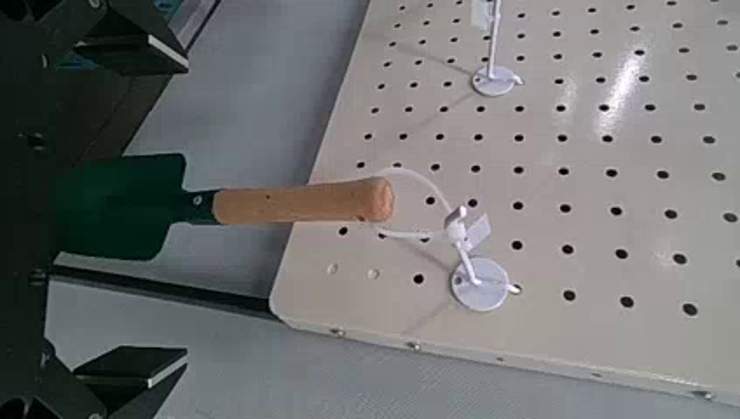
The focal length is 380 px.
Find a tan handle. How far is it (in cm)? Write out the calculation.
Pixel: (358, 199)
Edge pixels: (303, 187), (304, 220)
Span in the image = sqrt((304 - 303)^2 + (220 - 187)^2) = 33 px
Physical span: about 1.5 cm
Distance = focal length * physical span / span in the image = 380 * 1.5 / 33 = 17.3 cm
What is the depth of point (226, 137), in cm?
39.1
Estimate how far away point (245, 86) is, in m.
0.428
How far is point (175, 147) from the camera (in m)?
0.402
